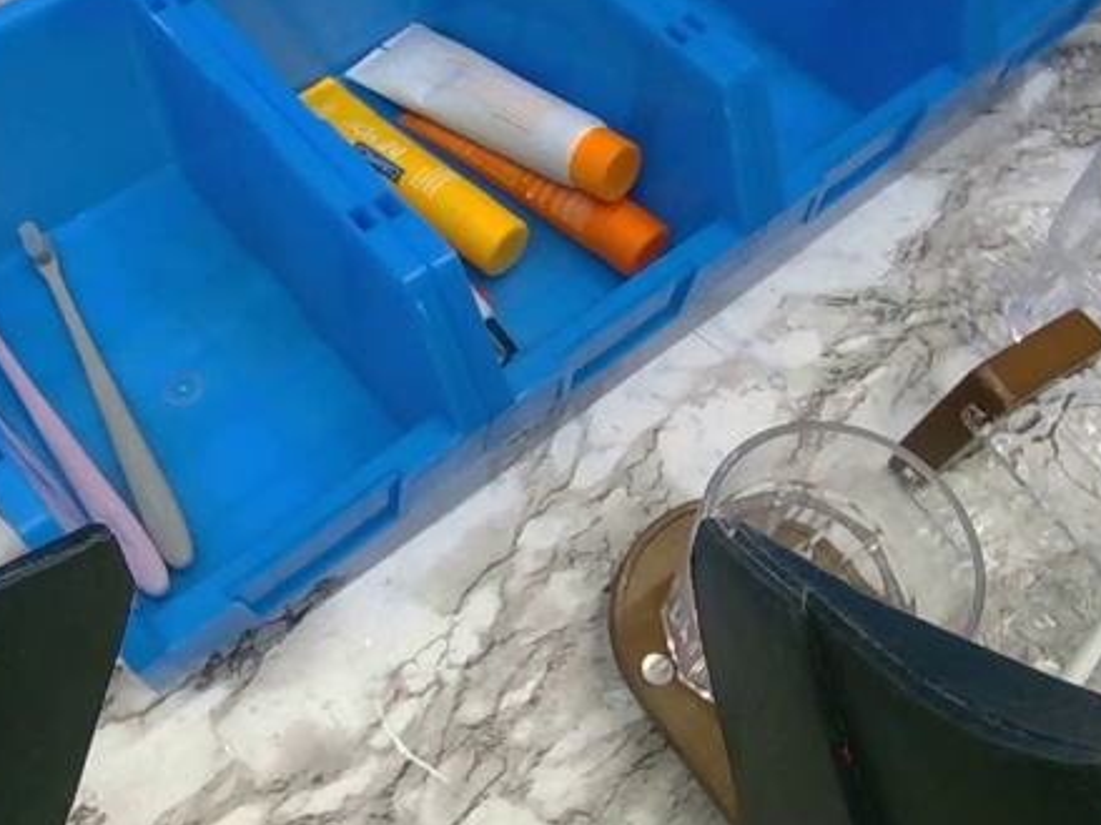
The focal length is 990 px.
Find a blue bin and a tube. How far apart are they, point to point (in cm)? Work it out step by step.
Blue bin: at (277, 344), depth ≈ 43.5 cm
Tube: at (422, 71), depth ≈ 48.6 cm
Gap across the image ≈ 15.3 cm
Depth gap = 48.6 − 43.5 = 5.1 cm
Straight-line distance = √(gap across the image² + depth gap²) = √(15.3² + 5.1²) = 16.1 cm
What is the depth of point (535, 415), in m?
0.399
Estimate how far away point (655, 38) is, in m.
0.387
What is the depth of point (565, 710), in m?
0.373
